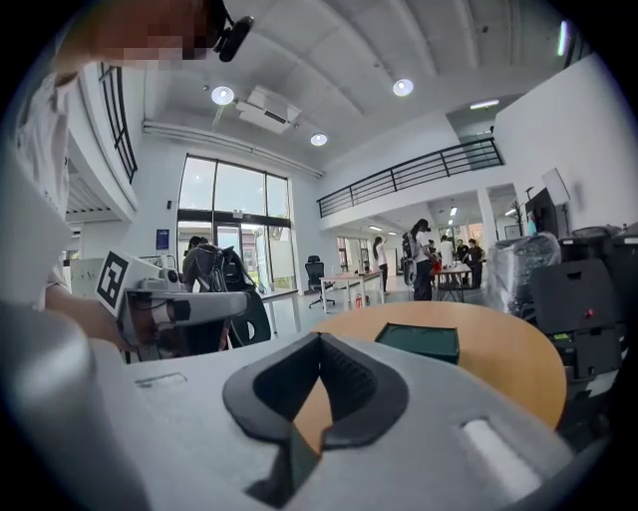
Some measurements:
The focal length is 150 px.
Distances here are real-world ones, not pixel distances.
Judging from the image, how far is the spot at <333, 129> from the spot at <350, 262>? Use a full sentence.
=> The distance from the spot at <333, 129> to the spot at <350, 262> is 5.19 metres.
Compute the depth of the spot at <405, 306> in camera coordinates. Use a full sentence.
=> The distance between the lens and the spot at <405, 306> is 0.84 metres.
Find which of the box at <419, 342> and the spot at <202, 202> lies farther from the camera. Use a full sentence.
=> Ranking the box at <419, 342> and the spot at <202, 202> by depth, the farther comes out as the spot at <202, 202>.
